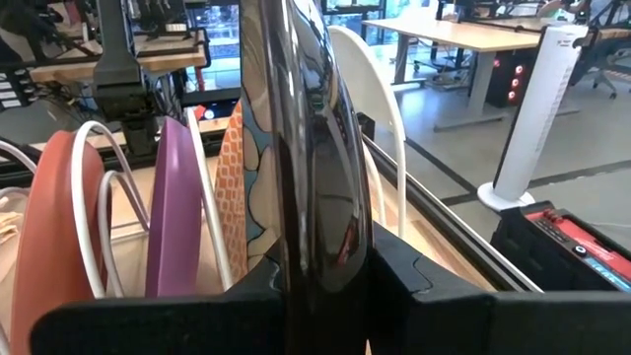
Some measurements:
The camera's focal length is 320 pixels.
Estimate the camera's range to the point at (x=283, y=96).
approx. 7.0 centimetres
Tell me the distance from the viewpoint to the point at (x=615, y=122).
approx. 261.9 centimetres
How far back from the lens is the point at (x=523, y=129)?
approx. 155.5 centimetres
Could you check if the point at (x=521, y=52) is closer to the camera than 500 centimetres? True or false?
true
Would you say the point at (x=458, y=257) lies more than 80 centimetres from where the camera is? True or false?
false
